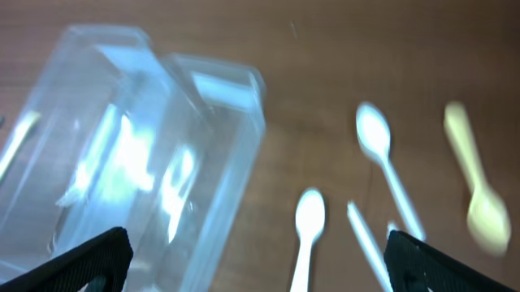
<question>Is the tool tip left of the pale yellow utensil at (488,217)?</question>
<answer>Yep</answer>
<question>What's the straight-line gap from fingertip to the container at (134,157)? Roughly is fine. Don't use digits.</question>
<answer>Thirty-five centimetres</answer>
<question>Tell me whether the jaws would still fall short of the spoon at (370,122) once pushed 47 centimetres along their axis.</question>
<answer>Nope</answer>
